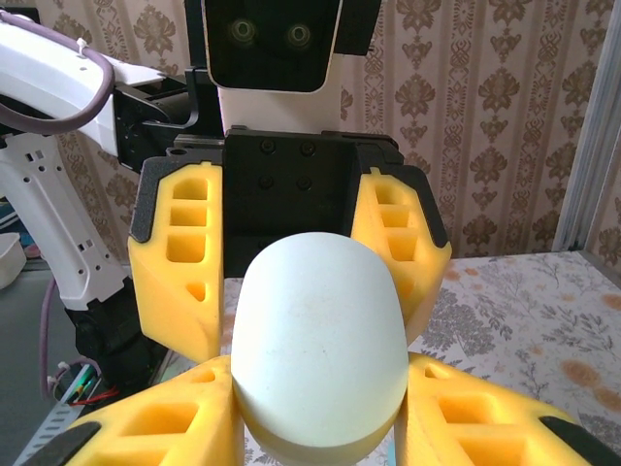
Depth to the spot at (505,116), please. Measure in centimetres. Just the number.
66.5
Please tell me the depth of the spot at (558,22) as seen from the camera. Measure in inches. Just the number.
23.4
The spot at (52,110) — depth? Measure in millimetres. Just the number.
290
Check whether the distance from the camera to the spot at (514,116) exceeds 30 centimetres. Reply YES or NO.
YES.
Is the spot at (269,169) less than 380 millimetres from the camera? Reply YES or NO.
YES.
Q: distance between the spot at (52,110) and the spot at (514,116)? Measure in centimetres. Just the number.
68.1
